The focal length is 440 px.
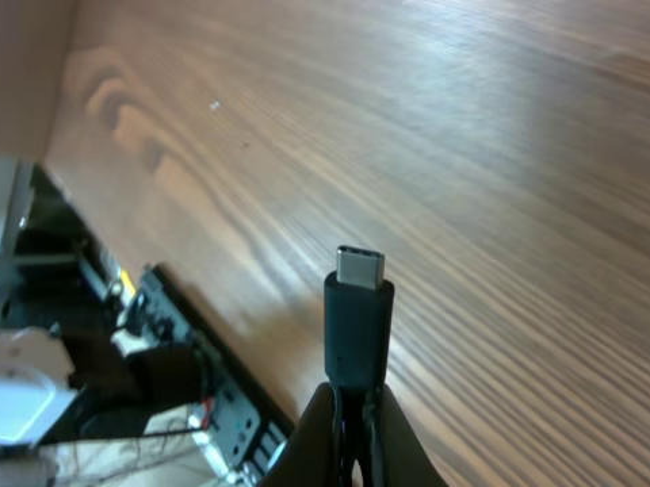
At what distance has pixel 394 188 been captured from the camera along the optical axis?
0.326 metres

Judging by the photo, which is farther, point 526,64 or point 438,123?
point 438,123

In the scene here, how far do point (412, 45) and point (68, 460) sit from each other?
0.401 m

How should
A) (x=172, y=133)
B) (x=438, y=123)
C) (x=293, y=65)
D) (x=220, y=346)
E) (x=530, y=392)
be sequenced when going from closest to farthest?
1. (x=530, y=392)
2. (x=438, y=123)
3. (x=293, y=65)
4. (x=220, y=346)
5. (x=172, y=133)

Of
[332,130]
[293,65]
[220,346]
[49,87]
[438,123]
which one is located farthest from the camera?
[49,87]

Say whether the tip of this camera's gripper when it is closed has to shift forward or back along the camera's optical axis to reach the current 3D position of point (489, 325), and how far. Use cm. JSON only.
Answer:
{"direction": "forward", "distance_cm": 18.6}

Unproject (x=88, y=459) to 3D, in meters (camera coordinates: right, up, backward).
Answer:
(-0.182, -0.167, -0.350)

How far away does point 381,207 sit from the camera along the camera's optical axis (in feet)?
1.095

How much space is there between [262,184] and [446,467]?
282 millimetres

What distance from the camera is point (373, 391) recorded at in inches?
3.38

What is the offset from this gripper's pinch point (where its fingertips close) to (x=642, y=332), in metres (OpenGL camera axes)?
(0.167, -0.014, -0.131)

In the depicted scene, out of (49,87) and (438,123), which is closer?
(438,123)

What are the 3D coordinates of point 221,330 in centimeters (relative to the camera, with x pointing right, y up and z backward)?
(-10.5, -9.0, -45.9)

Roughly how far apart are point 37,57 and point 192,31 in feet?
1.181

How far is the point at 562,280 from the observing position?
252 mm

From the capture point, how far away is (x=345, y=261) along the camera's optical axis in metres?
0.080

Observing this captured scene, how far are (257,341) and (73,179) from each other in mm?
454

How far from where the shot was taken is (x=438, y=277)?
30.4 centimetres

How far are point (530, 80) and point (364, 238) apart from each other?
0.159m

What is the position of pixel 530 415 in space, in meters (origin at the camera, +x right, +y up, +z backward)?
(0.128, -0.107, -0.264)

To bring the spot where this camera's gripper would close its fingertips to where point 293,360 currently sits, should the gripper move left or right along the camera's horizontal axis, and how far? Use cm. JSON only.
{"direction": "left", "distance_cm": 3.4}

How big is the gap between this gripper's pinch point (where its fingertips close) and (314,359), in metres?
0.291

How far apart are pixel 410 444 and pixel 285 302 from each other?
340 mm

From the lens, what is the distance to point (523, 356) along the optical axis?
26.7 centimetres

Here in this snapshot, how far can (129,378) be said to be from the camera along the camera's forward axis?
36.6 centimetres

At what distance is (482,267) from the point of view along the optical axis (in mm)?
283

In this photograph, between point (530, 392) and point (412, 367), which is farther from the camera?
point (412, 367)
